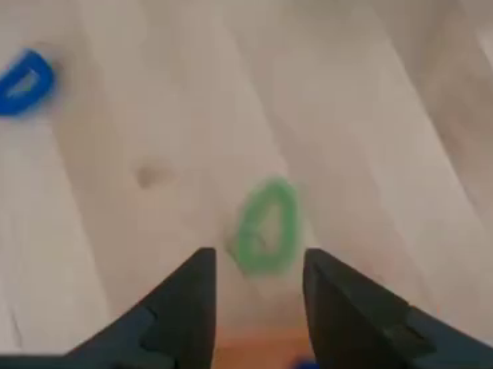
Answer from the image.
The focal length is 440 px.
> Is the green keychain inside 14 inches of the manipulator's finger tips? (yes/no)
yes
